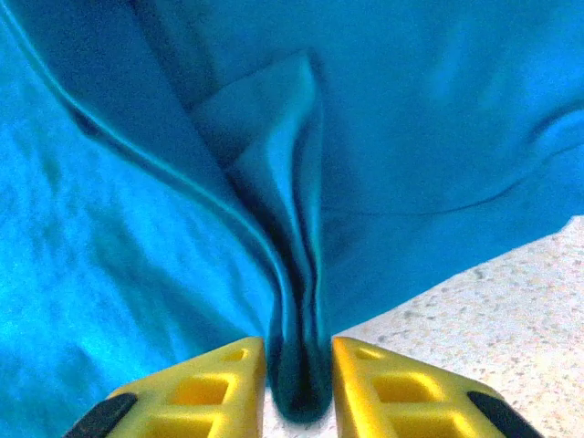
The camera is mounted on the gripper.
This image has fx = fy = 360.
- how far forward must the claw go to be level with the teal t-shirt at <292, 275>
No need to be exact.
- Close to 4 cm.
